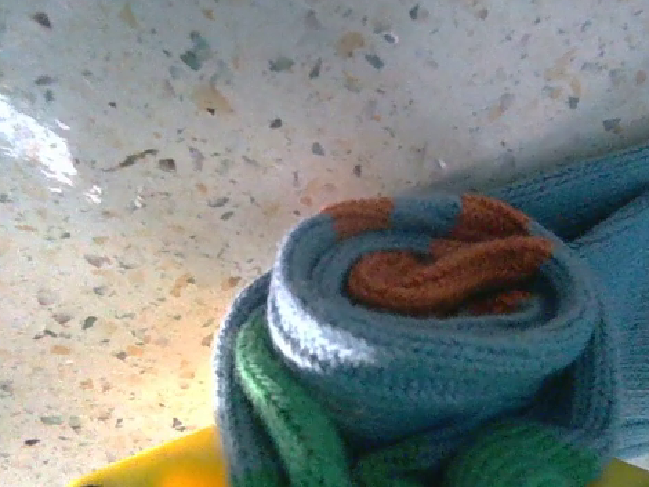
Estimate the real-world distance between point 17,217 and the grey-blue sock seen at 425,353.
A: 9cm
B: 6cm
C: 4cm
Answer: B: 6cm
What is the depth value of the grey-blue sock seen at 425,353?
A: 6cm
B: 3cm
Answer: A: 6cm
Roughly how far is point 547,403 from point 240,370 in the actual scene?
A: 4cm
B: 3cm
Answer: A: 4cm
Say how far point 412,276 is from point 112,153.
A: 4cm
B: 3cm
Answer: A: 4cm
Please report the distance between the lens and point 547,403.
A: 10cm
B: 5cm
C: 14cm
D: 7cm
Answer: D: 7cm
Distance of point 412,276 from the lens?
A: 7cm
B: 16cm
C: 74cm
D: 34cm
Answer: A: 7cm
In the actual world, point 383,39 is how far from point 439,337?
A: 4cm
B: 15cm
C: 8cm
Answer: A: 4cm
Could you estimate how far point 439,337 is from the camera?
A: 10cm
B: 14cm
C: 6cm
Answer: C: 6cm
